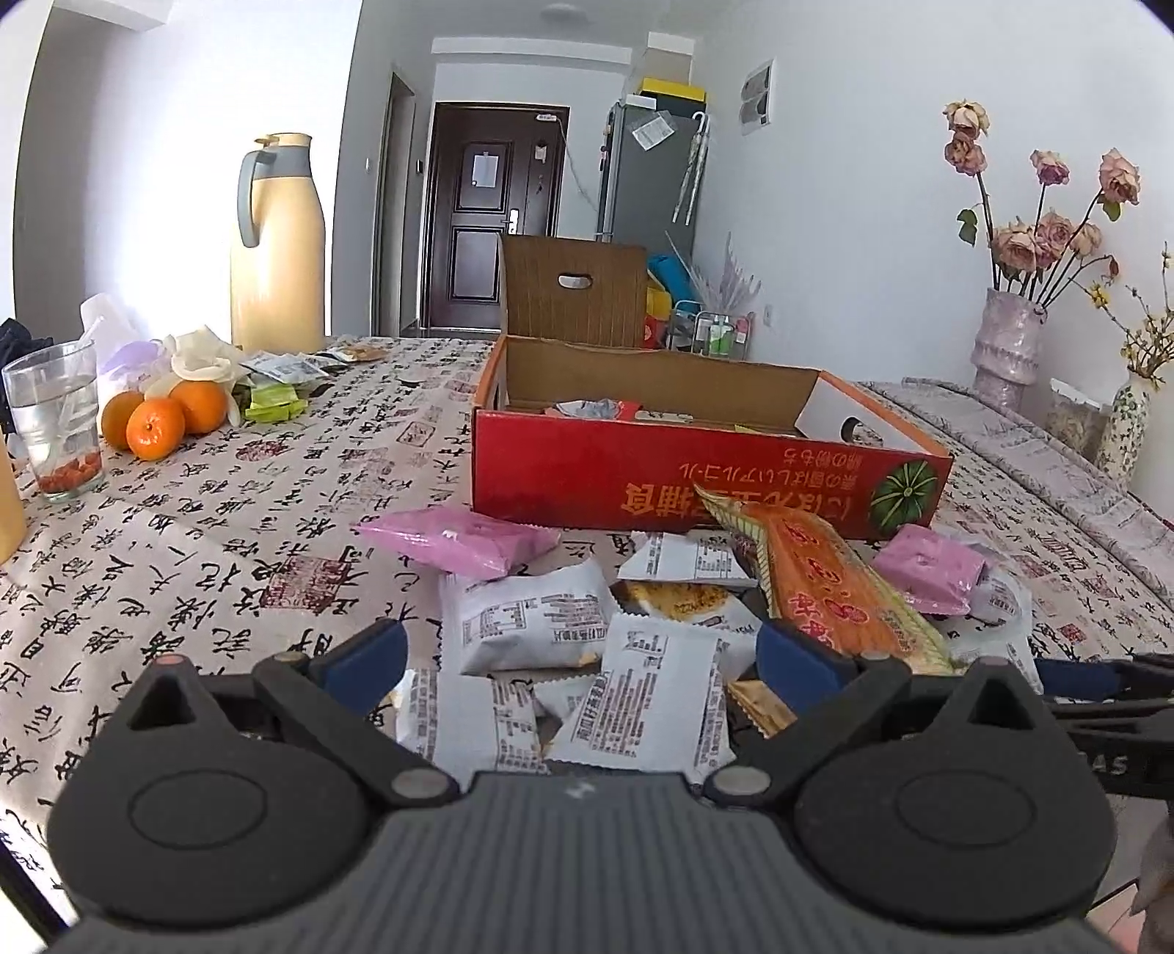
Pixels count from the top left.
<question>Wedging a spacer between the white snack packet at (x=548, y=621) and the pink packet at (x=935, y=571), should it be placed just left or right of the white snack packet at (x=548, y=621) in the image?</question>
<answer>right</answer>
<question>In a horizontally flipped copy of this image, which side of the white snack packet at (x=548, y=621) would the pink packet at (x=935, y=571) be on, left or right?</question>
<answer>left</answer>
